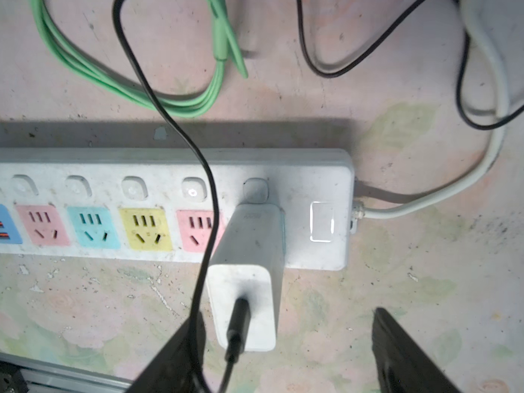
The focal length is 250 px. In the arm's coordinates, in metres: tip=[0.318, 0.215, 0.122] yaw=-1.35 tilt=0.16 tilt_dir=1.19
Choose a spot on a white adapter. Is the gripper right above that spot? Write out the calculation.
White adapter: at (245, 273)
Going straight down, the gripper lands at: (297, 213)
Offset right in the image ≈ -0.020 m
Offset up in the image ≈ -0.001 m
Image right, in the arm's axes = (cos(yaw), sin(yaw)) = (cos(-1.35), sin(-1.35)) = (0.219, -0.976)
Image up, in the arm's axes = (-sin(yaw), cos(yaw)) = (0.976, 0.219)
Move = offset right · image right + offset up · image up = -0.020 · (0.219, -0.976) + (-0.001) · (0.976, 0.219) = (-0.005, 0.019) m
Target = tip + move = (0.318, 0.215) + (-0.005, 0.019) = (0.313, 0.234) m
Distance to move = √((-0.005)² + 0.019²) = 0.01965 m
Lined up (within 0.02 m)? 0.01965 < 0.02, so yes
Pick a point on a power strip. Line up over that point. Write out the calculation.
Power strip: at (59, 202)
Going straight down, the gripper lands at: (297, 213)
Offset right in the image ≈ -0.171 m
Offset up in the image ≈ -0.001 m
Image right, in the arm's axes = (cos(yaw), sin(yaw)) = (cos(-1.35), sin(-1.35)) = (0.219, -0.976)
Image up, in the arm's axes = (-sin(yaw), cos(yaw)) = (0.976, 0.219)
Move = offset right · image right + offset up · image up = -0.171 · (0.219, -0.976) + (-0.001) · (0.976, 0.219) = (-0.038, 0.167) m
Target = tip + move = (0.318, 0.215) + (-0.038, 0.167) = (0.280, 0.382) m
Distance to move = √((-0.038)² + 0.167²) = 0.171 m
Lined up before moving (within 0.02 m)? 0.171 ≥ 0.02, so no
